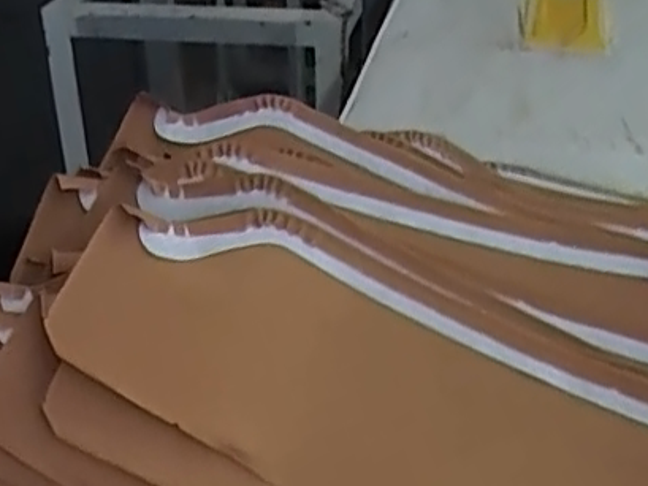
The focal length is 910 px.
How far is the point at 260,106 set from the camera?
0.439 metres

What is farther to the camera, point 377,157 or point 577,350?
point 377,157

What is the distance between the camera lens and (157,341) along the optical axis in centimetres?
35.6

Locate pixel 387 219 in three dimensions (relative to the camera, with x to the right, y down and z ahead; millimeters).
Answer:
(28, -11, 406)

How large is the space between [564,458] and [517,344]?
0.049 meters

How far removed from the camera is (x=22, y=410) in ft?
1.182

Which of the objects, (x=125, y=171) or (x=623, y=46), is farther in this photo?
(x=623, y=46)

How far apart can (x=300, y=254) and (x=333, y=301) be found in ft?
0.079

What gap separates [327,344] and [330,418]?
0.095ft

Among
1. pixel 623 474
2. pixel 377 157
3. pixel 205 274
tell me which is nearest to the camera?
pixel 623 474

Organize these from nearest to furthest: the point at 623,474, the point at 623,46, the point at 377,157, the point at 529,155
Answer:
the point at 623,474 < the point at 377,157 < the point at 529,155 < the point at 623,46

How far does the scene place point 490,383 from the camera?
36.1 cm

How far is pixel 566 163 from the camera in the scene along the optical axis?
614mm

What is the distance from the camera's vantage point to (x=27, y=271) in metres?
0.385

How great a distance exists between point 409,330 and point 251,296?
0.214 feet

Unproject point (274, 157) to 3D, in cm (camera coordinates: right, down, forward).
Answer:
(-2.3, -3.9, 41.5)

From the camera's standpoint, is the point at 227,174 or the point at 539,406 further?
the point at 227,174

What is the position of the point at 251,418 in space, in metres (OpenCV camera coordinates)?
(-0.029, 0.070, 0.360)

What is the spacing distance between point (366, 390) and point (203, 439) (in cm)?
6.7

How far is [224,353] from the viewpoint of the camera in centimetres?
36.2

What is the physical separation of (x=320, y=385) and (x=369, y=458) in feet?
0.109

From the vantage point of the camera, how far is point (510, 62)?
0.765 m

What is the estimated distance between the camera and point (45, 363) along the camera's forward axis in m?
0.358
